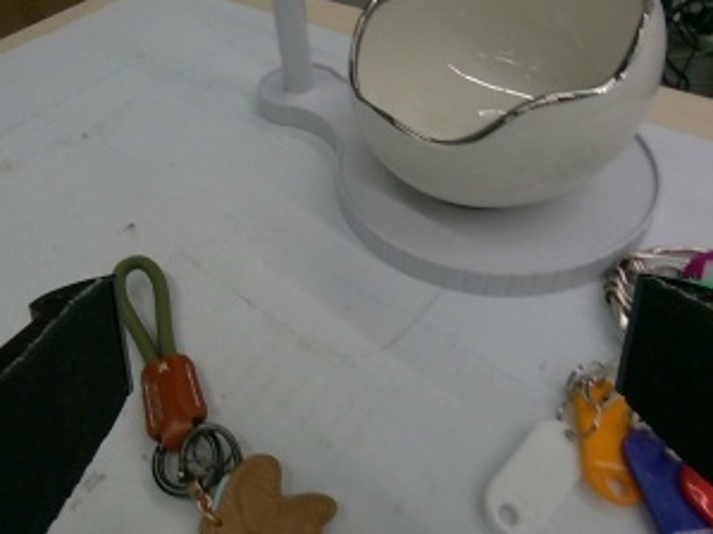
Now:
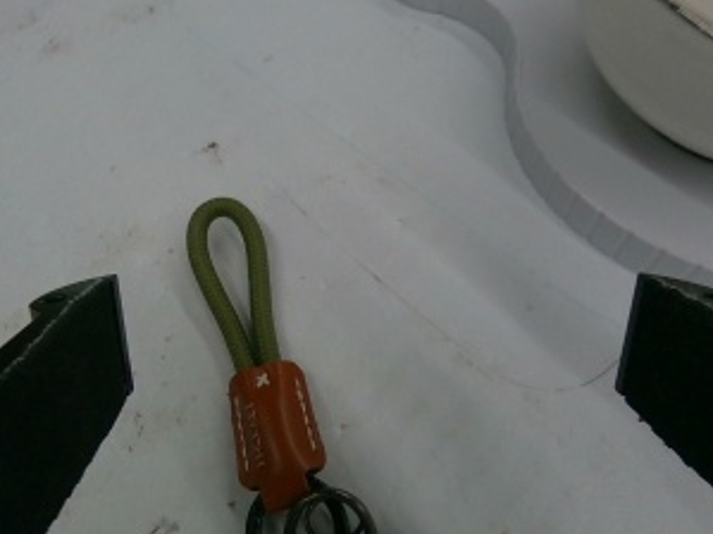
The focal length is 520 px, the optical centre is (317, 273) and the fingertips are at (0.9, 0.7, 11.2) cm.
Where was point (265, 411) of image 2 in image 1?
[164, 387]
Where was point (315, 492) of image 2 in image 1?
[198, 429]
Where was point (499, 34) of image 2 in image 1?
[331, 138]
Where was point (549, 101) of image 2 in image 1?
[361, 178]
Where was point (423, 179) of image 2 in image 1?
[280, 235]
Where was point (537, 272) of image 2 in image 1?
[354, 285]
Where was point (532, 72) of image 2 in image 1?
[349, 161]
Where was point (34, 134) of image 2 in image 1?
out of view
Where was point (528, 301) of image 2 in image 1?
[347, 303]
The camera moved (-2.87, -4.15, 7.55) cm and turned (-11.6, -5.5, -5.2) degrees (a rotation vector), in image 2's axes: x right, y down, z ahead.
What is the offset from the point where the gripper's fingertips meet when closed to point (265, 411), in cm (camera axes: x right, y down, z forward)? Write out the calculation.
Match in image 1: (164, 387)
Lens distortion: small
With the camera's turn undone = (164, 387) rotated by (11.6, 5.5, 5.2) degrees = (215, 267)
Parallax in y = 267 − 411 = -144 px
Pixels from centre = 267 − 273 = -6 px
Depth = (focal length × move down − pixels from centre × move ahead) / parallax = (520 × (-4.15) − (-6) × 7.55) / (-144) = (-2158 − (-45.3)) / (-144) = -2112.7 / (-144) = 14.7 cm
Right of the camera = (x − centre x) × depth / focal length = (265 − 317) × 14.7 / 520 = -1.5 cm
Down from the camera = (y − centre y) × depth / focal length = (411 − 273) × 14.7 / 520 = 3.9 cm
From the fingertips = (right, down, depth) − fingertips = (-1.5, 3.9, 14.7) − (0.9, 0.7, 11.2) = (-2.4, 3.2, 3.5) cm
If I closed now, would that point be between the fingertips? no
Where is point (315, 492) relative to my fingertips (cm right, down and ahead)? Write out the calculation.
Match in image 1: (198, 429)
Lens distortion: small
With the camera's turn undone = (198, 429) rotated by (11.6, 5.5, 5.2) degrees = (245, 309)
Parallax in y = 309 − 492 = -183 px
Pixels from centre = 309 − 273 = 36 px
Depth = (focal length × move down − pixels from centre × move ahead) / parallax = (520 × (-4.15) − 36 × 7.55) / (-183) = (-2158 − 271.8) / (-183) = -2429.8 / (-183) = 13.3 cm
Right of the camera = (x − centre x) × depth / focal length = (315 − 317) × 13.3 / 520 = -0.1 cm
Down from the camera = (y − centre y) × depth / focal length = (492 − 273) × 13.3 / 520 = 5.6 cm
From the fingertips = (right, down, depth) − fingertips = (-0.1, 5.6, 13.3) − (0.9, 0.7, 11.2) = (-1.0, 4.9, 2.1) cm
If I closed now, would that point be between the fingertips? no
